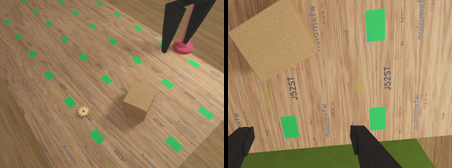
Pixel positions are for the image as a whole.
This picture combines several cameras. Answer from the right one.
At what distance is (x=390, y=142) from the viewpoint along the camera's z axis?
3.083 ft

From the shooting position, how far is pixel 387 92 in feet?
1.428

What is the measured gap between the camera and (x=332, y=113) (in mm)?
443

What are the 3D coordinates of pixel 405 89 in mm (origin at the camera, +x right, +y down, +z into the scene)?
(121, 11, 435)

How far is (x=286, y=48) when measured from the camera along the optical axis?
1.096 feet

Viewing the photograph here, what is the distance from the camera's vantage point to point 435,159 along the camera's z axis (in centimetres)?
155.6

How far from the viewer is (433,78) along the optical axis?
43.1 centimetres

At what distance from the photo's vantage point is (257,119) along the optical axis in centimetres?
43.8

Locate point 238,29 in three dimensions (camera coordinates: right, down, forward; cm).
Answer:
(-14.5, -7.7, 32.2)

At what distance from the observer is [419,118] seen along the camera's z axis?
457mm

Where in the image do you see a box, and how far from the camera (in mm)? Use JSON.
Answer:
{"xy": [275, 39], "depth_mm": 329}
